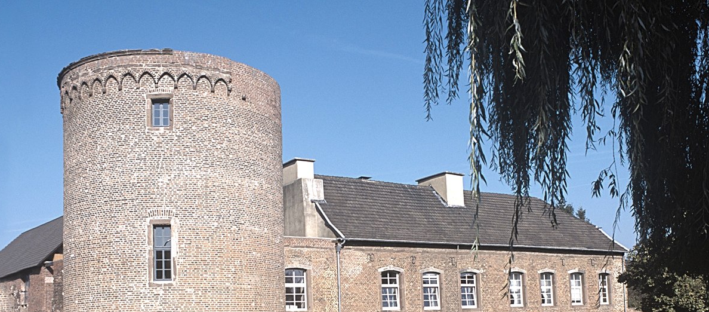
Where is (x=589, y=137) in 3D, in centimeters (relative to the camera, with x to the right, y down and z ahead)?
(260, -21, 894)

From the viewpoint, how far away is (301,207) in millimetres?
27549

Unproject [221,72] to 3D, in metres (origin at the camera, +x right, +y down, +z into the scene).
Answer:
(-3.38, -2.12, 20.64)

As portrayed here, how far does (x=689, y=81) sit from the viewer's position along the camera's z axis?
8931 mm

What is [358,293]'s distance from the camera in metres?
25.9

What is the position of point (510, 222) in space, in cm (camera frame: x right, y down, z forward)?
(629, 269, 3261)

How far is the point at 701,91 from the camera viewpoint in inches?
353

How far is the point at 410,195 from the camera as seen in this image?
31194 millimetres

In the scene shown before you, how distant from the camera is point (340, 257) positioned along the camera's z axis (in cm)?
2585

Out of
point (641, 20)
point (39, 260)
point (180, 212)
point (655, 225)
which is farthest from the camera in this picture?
point (39, 260)

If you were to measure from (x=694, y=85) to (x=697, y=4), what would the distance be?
3.15 feet

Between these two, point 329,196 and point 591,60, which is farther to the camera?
point 329,196

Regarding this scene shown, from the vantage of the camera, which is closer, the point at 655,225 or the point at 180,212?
the point at 655,225

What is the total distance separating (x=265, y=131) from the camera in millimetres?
21675

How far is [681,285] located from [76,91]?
17538 mm

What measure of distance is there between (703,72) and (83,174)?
1576cm

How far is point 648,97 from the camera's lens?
28.3 feet

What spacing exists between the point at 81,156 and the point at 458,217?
1517cm

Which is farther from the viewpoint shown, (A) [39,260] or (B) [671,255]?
(A) [39,260]

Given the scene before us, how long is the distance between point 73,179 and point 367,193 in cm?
1187

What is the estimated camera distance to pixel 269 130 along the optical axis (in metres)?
21.8

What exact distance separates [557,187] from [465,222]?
22031 millimetres

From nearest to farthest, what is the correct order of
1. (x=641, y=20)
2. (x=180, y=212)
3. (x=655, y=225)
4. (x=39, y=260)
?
(x=641, y=20)
(x=655, y=225)
(x=180, y=212)
(x=39, y=260)
